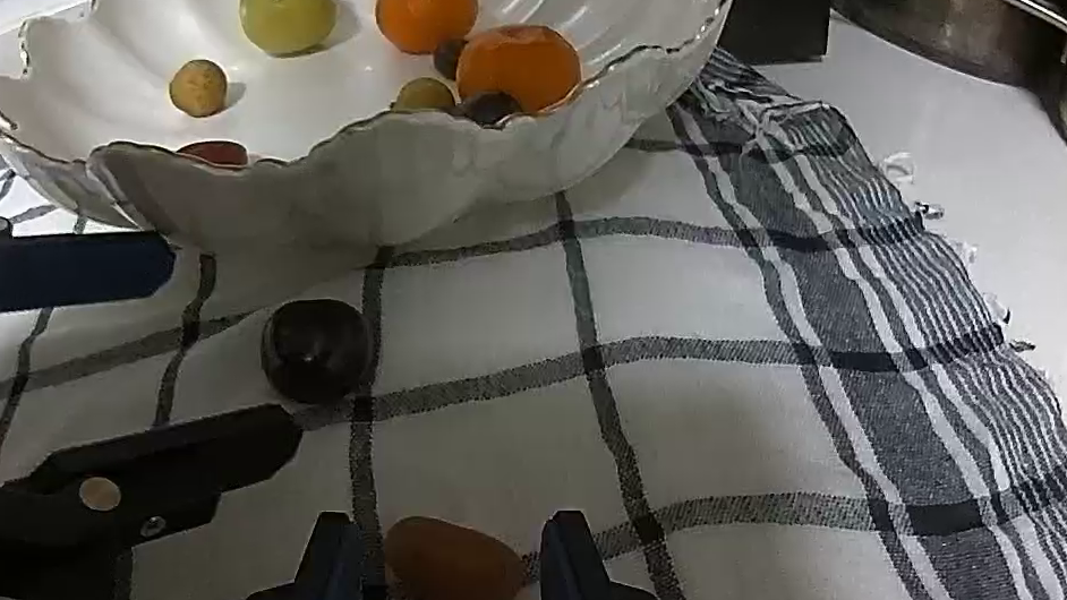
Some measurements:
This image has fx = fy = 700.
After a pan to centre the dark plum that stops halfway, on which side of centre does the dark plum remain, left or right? left
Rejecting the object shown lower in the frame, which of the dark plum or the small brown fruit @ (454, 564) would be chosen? the dark plum
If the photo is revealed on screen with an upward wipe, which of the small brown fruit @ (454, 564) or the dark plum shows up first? the small brown fruit
